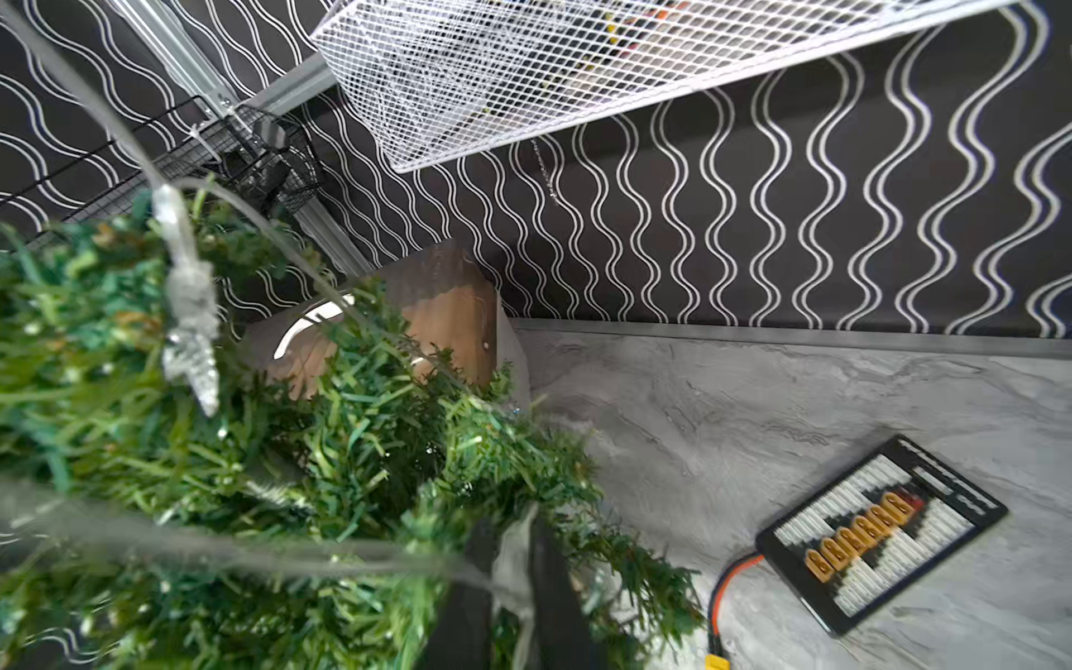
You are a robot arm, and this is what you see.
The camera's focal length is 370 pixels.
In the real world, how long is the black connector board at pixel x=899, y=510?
approximately 5.7 in
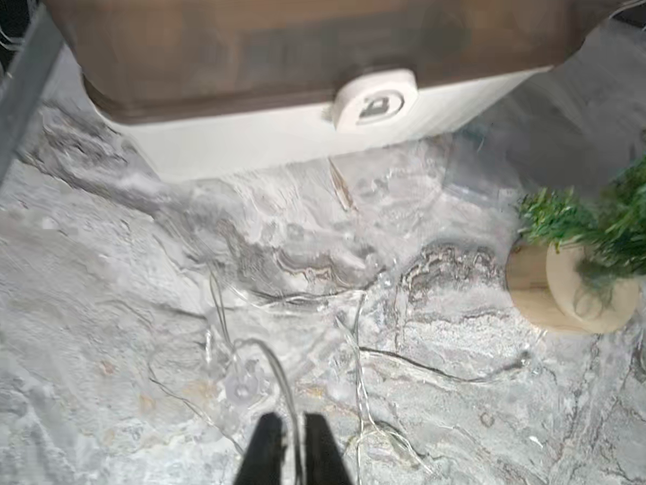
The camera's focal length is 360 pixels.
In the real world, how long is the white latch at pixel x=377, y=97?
approximately 2.0 in
